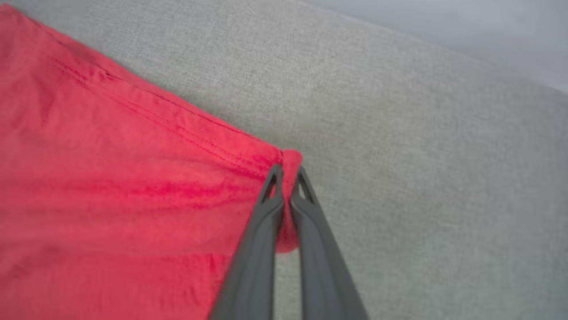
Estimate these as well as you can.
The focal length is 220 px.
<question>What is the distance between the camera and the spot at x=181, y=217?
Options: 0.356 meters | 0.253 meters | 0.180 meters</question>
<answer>0.180 meters</answer>
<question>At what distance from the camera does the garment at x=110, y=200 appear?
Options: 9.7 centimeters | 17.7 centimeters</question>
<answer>17.7 centimeters</answer>
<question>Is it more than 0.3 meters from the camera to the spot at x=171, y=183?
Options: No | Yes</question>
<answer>No</answer>
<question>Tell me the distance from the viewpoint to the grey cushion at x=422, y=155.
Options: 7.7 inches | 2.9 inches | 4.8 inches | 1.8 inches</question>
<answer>7.7 inches</answer>
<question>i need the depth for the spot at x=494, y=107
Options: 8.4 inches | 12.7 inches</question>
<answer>8.4 inches</answer>
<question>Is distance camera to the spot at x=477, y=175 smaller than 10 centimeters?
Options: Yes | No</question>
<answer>No</answer>
